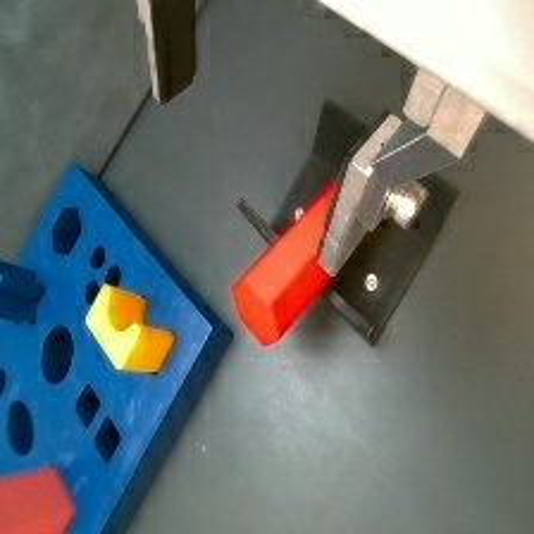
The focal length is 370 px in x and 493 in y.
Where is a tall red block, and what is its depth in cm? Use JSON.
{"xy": [280, 284], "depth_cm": 22.7}
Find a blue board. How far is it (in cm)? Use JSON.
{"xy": [41, 392], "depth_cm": 36.7}
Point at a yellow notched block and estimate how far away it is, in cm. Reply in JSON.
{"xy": [115, 318], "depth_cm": 29.7}
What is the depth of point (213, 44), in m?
0.437
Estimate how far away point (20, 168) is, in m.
0.432
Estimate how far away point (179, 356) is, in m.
0.316
